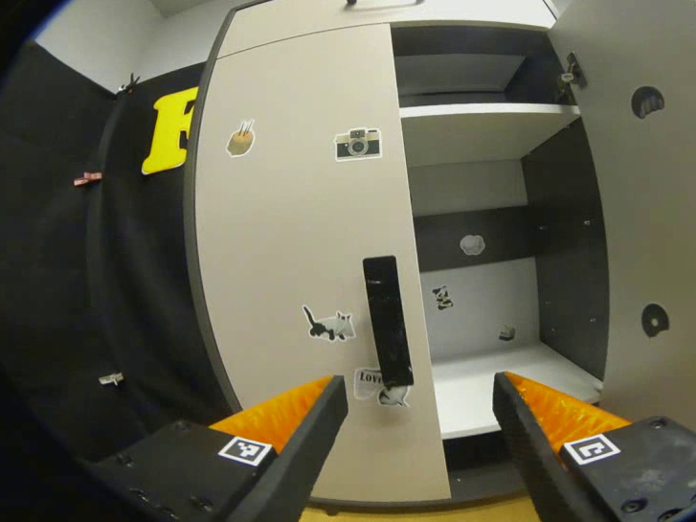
- the point at (253, 179) depth estimate (inches): 13
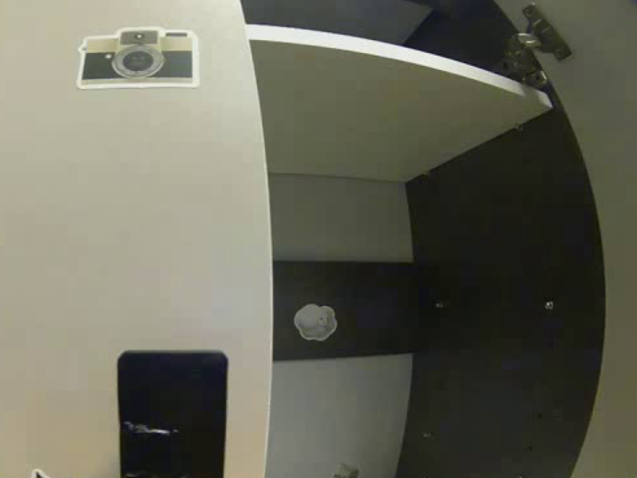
- the point at (441, 154) depth estimate (inches): 16
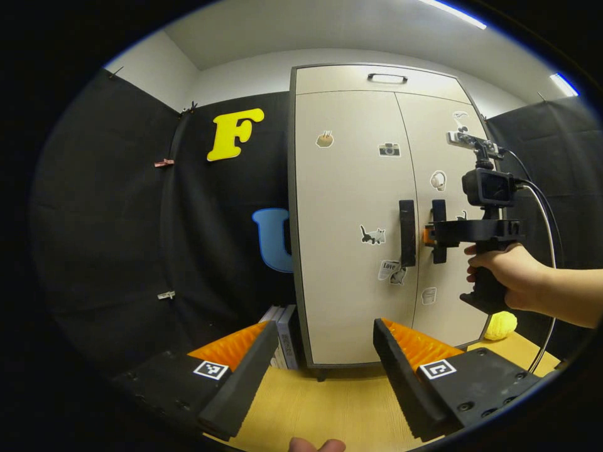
- the point at (266, 206) depth estimate (inches): 34
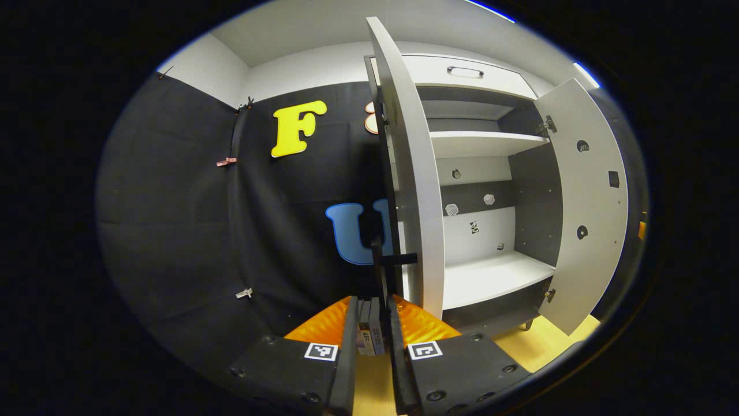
- the point at (482, 203) depth estimate (inches): 23
